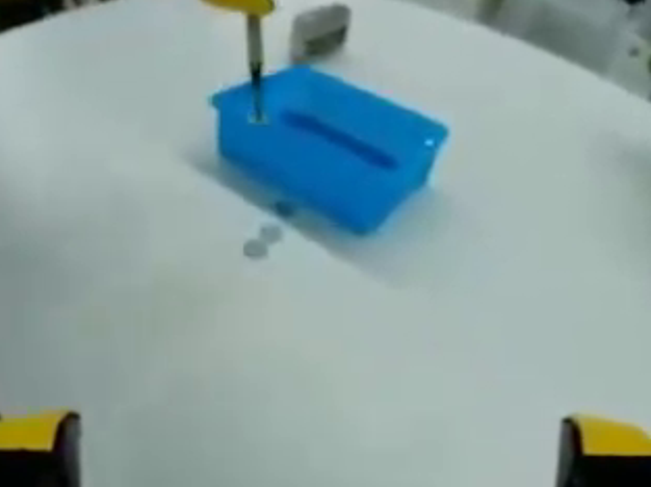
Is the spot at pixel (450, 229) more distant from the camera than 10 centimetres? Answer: yes
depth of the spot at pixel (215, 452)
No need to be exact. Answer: approximately 0.19 metres
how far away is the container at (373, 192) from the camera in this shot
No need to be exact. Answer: approximately 0.29 metres
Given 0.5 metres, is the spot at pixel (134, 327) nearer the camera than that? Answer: yes
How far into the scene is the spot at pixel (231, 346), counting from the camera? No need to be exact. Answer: approximately 0.23 metres
